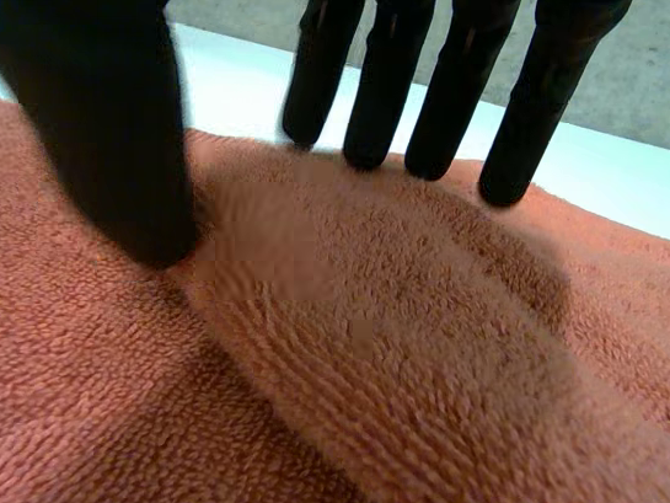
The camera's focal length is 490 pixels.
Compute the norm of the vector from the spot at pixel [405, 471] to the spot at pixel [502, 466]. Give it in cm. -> 1.6
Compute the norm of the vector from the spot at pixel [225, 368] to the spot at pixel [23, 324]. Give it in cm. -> 4.6
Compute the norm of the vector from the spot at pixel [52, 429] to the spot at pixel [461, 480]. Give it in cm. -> 7.2
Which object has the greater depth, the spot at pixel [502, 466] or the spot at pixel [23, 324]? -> spot at pixel [23, 324]
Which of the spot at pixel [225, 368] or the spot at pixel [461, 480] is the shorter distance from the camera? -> spot at pixel [461, 480]
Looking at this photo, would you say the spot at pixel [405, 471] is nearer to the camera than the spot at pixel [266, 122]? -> Yes
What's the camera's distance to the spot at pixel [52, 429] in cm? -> 8.7
